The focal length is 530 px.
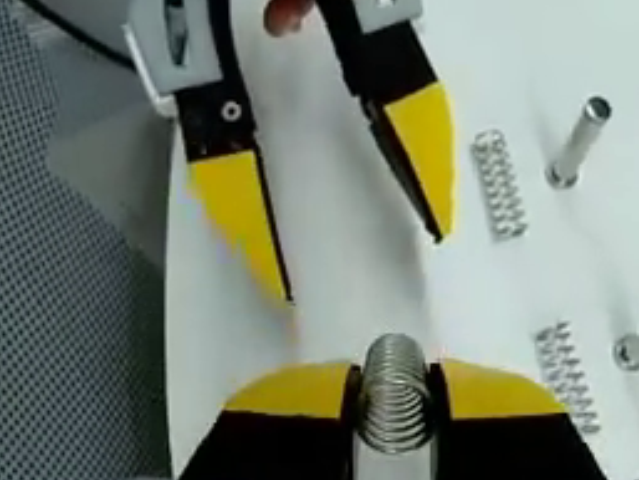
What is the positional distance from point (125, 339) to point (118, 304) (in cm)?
1.8

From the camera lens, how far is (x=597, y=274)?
8.56 inches

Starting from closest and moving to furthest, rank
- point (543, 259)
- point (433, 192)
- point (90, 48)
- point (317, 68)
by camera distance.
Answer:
point (433, 192) → point (543, 259) → point (90, 48) → point (317, 68)

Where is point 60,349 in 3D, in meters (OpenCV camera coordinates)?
(-0.118, 0.055, 0.219)

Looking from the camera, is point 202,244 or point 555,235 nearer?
point 555,235

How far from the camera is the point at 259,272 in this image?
16.1 cm

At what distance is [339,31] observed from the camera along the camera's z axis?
0.532 ft

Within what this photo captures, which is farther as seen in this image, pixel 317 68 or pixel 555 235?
pixel 317 68

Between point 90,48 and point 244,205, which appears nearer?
point 244,205

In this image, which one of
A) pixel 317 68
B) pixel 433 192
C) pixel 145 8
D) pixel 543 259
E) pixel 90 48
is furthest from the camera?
pixel 317 68

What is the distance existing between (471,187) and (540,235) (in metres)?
0.041

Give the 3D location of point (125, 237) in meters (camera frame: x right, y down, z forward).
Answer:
(-0.103, 0.002, 0.269)

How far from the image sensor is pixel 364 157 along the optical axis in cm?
25.7

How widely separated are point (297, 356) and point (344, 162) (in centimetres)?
9.7

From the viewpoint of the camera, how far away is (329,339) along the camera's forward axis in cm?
22.4

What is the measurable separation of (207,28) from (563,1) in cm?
25.0

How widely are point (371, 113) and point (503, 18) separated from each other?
0.585 ft

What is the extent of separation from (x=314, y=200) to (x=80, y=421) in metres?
0.155

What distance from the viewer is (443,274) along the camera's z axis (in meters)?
0.229

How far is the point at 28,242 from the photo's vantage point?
214mm

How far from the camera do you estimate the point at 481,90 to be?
0.865 feet

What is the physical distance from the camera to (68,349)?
0.730 ft

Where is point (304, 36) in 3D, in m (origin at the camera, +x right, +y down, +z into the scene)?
(-0.010, -0.119, 0.293)
